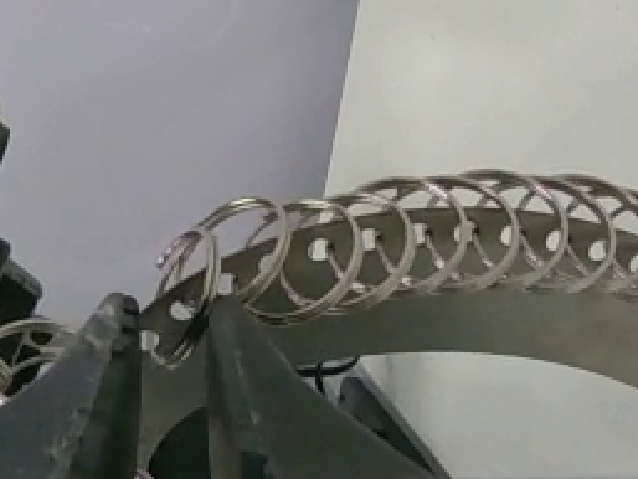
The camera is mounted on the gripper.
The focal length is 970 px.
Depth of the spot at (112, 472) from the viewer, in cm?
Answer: 9.5
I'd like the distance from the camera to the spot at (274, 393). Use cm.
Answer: 10.3
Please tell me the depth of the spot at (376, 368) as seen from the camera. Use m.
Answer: 0.637
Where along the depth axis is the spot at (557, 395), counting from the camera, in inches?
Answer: 16.8
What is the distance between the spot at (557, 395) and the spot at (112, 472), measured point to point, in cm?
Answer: 35.5
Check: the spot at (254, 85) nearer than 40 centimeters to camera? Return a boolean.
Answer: false
